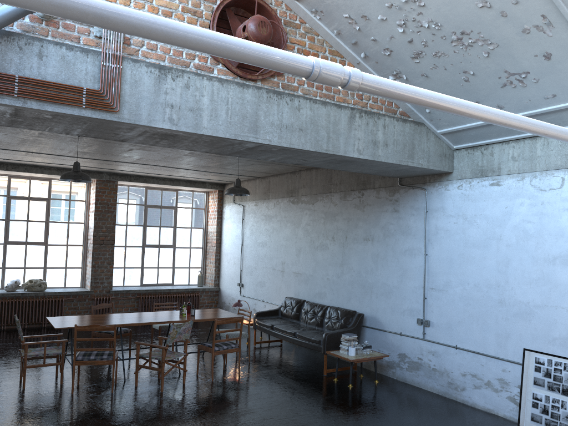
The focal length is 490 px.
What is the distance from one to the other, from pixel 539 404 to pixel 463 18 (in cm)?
474

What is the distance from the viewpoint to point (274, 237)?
39.3 feet

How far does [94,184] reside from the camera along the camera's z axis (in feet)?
42.5

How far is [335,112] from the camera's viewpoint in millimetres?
6378

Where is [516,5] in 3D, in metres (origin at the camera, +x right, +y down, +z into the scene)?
(2.27, -2.03, 4.82)

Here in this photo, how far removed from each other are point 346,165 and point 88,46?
12.5 ft

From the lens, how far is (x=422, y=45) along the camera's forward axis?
5845mm

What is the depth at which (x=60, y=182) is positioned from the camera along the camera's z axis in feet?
42.7

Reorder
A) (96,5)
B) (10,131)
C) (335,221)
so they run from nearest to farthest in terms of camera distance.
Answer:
(96,5) < (10,131) < (335,221)

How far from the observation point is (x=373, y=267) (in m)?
8.98

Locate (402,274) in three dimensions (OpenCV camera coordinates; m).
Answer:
(2.01, 1.04, 8.36)

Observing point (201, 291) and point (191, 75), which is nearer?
point (191, 75)

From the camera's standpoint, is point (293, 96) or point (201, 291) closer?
point (293, 96)

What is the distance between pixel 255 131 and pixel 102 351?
4.18 meters

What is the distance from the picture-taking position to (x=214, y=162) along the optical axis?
34.6 feet

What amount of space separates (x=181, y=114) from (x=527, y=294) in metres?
4.95

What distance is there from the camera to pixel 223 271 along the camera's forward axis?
14.3 meters

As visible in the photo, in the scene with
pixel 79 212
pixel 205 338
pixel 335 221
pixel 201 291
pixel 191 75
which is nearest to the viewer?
pixel 191 75

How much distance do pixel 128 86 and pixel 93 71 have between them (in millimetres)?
350

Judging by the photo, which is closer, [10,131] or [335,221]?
[10,131]

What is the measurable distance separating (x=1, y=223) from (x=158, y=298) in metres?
4.32

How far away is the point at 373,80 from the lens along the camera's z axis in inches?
96.0

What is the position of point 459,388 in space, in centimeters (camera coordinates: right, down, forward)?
(259, 260, 728)
